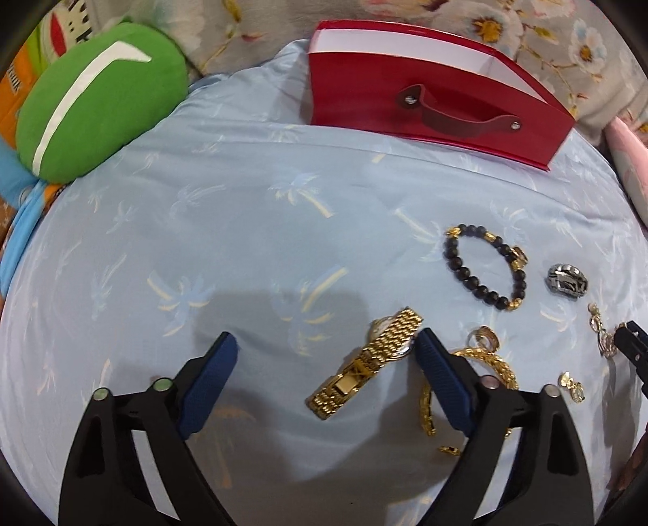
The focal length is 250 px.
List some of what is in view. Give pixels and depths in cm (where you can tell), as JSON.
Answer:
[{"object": "silver band", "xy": [566, 280]}, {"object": "green cushion", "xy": [97, 101]}, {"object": "gold watch band", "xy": [366, 367]}, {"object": "gold cuff", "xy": [492, 366], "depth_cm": 10.5}, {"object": "black bead bracelet", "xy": [486, 270]}, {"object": "open red box", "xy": [429, 101], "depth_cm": 18.0}]

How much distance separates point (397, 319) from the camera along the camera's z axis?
0.12m

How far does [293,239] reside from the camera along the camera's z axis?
15.6cm

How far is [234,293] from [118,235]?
0.14 m

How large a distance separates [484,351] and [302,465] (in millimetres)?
109

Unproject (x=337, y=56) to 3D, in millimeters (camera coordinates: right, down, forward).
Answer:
(12, -180, 163)

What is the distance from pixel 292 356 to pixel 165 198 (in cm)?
17.6

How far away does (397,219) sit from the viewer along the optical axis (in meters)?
0.17

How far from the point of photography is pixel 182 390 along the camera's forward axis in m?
0.07

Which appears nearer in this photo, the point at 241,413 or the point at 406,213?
the point at 241,413

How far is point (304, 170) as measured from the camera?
0.19m

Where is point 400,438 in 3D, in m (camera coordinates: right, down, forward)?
(0.036, 0.082, 0.090)

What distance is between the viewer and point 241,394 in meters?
0.10

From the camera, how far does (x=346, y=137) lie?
212mm

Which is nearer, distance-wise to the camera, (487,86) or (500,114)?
(487,86)

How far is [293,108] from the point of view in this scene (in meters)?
0.26

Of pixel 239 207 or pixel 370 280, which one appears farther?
pixel 239 207
